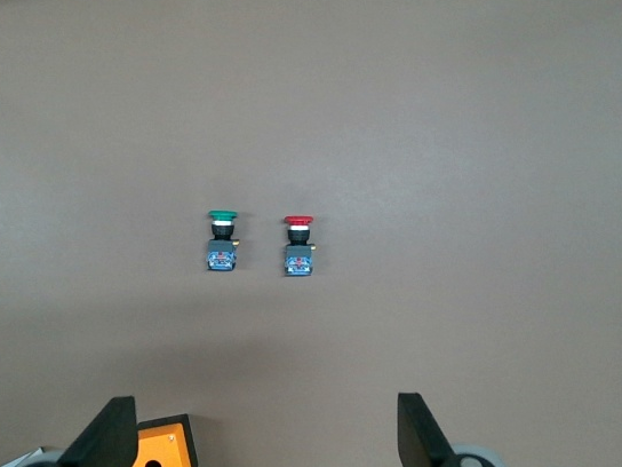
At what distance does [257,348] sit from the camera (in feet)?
1.982

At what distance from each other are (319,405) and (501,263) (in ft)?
1.036

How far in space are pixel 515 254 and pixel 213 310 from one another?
419 mm

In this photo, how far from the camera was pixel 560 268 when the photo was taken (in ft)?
1.999

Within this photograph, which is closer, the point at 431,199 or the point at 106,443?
the point at 106,443

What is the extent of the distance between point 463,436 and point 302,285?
30.6cm

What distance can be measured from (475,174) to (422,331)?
22.5 centimetres

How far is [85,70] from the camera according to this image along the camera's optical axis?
596 mm

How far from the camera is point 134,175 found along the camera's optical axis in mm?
599

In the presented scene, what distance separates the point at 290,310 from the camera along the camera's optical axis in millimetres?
604

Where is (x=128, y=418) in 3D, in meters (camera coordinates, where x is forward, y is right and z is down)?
(0.140, -0.059, 0.060)

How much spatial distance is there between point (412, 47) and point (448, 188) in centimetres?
19.6

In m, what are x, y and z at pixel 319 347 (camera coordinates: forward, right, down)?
(0.605, 0.011, 0.156)

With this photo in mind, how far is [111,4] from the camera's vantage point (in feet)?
1.952

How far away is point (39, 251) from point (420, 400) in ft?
2.027

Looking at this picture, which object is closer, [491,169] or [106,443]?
[106,443]

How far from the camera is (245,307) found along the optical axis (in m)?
0.603

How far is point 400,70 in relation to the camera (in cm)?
60.3

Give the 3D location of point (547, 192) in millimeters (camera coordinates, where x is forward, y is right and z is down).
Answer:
(608, 320, -55)

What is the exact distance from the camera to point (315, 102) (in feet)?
1.973
